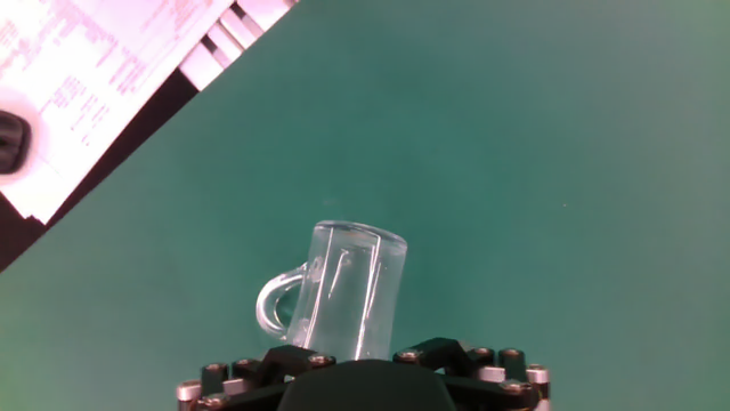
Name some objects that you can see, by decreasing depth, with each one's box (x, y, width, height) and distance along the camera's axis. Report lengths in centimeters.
1. white printed paper: [0, 0, 233, 223]; 48.9 cm
2. black computer mouse: [0, 111, 31, 64]; 46.6 cm
3. clear glass mug: [257, 221, 150, 141]; 38.8 cm

